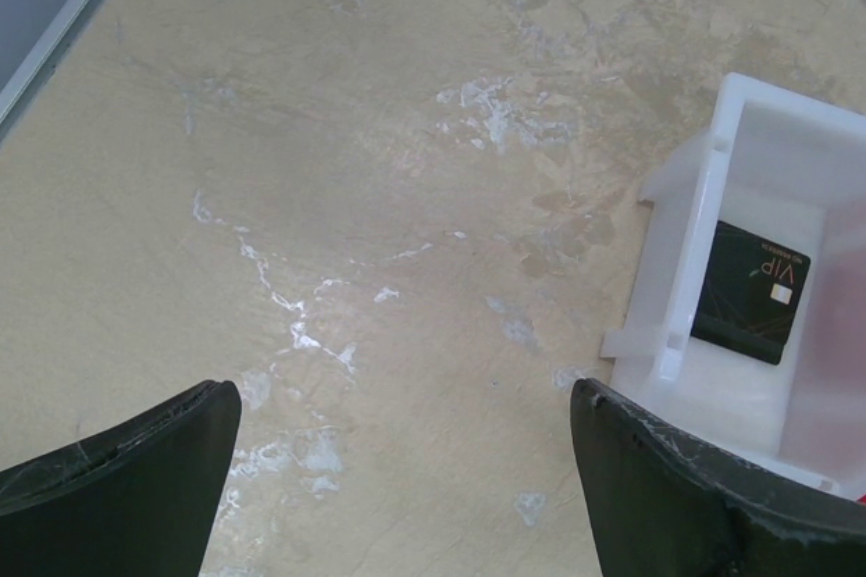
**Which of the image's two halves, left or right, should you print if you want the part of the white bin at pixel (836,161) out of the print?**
Left

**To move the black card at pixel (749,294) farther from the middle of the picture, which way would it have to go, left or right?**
Right

